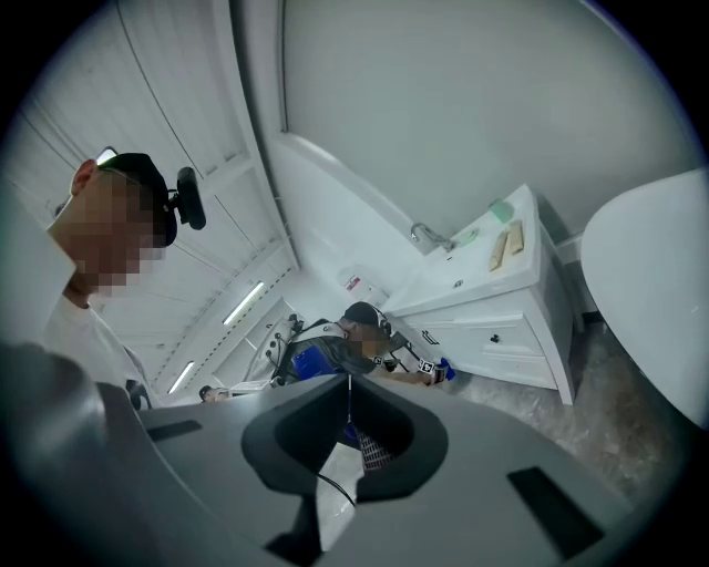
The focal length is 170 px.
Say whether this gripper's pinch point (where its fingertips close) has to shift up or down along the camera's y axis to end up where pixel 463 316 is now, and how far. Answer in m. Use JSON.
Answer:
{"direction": "down", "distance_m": 0.057}

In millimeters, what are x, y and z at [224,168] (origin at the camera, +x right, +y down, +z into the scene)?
(-1321, -1234, 1251)

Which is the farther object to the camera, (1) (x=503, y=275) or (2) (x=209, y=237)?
(2) (x=209, y=237)

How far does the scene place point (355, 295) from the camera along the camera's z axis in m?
2.032

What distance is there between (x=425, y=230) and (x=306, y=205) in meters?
1.405

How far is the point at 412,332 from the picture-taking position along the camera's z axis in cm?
108.4

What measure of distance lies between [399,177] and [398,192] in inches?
4.27

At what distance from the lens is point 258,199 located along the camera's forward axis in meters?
1.923

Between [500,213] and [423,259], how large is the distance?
2.097ft

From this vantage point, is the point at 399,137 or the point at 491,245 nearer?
the point at 491,245

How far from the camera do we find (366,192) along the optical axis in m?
1.173

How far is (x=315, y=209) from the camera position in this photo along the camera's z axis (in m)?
1.682

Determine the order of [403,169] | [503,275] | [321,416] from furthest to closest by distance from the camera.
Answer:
[403,169] → [503,275] → [321,416]

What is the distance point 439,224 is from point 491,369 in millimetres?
948

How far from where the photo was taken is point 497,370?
2.103 feet

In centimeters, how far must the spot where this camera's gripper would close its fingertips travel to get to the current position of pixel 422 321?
86.8

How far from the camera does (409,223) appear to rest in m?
1.174

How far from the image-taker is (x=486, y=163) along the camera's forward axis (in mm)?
563

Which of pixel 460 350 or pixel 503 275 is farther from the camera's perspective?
pixel 460 350

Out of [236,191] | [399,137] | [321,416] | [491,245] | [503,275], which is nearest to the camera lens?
[321,416]

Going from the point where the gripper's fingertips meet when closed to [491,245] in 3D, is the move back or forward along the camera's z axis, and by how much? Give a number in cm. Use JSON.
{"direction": "forward", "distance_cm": 42.8}

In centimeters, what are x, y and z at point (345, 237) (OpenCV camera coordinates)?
(-7.9, -53.0, 169.7)

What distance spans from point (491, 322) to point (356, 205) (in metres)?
1.172

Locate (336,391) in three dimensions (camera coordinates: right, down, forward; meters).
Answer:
(-0.009, 0.059, 0.087)

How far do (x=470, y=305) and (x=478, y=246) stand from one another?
30.3 cm

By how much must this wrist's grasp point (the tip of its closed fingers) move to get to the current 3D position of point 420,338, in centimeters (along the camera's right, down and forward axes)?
(46.3, 28.3, 95.1)

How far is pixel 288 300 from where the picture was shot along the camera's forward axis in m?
3.560
